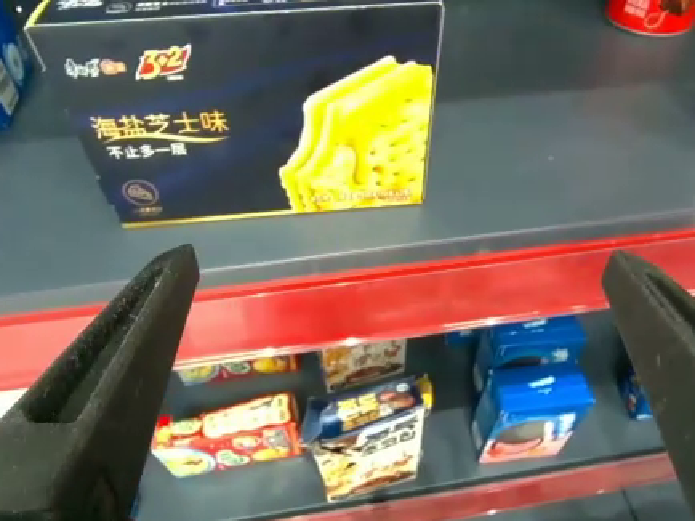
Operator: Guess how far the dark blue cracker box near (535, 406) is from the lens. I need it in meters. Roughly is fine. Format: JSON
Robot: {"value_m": 0.50}
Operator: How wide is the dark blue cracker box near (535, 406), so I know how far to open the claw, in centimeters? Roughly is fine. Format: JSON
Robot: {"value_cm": 12}
